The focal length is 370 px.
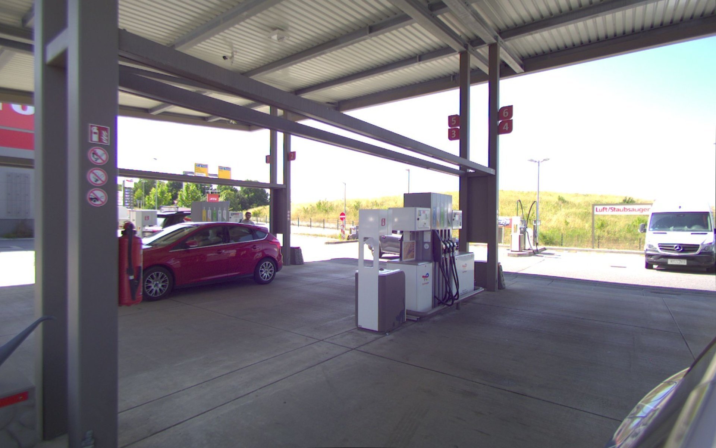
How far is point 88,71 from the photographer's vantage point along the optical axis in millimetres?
2047

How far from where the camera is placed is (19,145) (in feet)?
73.0

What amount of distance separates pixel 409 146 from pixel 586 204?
55.5 metres

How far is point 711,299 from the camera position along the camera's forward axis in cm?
798

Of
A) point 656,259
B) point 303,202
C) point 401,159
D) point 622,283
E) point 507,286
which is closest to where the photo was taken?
point 401,159

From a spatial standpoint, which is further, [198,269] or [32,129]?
[32,129]

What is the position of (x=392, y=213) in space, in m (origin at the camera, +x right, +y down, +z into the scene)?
(0.56, -0.09, 5.31)

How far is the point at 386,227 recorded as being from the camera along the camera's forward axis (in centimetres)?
521

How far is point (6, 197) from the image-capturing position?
21.8m

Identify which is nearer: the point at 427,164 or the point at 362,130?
the point at 362,130

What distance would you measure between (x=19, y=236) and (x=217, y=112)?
26.0 m

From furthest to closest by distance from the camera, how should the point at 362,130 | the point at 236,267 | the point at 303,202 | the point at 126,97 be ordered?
the point at 303,202 > the point at 236,267 > the point at 362,130 > the point at 126,97

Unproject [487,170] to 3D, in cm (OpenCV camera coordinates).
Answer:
(290, -103, 797)

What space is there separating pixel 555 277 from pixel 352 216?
4840 centimetres

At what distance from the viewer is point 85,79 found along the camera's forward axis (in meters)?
2.07

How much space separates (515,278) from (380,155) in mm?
6710

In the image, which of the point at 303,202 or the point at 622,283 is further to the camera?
the point at 303,202

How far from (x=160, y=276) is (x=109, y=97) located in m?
5.71

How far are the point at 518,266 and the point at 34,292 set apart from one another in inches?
531

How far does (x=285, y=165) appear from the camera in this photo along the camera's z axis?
12.7m

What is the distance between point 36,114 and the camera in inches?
898

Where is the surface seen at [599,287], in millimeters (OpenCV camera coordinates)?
(6154, 1638, 9264)

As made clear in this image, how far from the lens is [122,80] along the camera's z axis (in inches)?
86.1
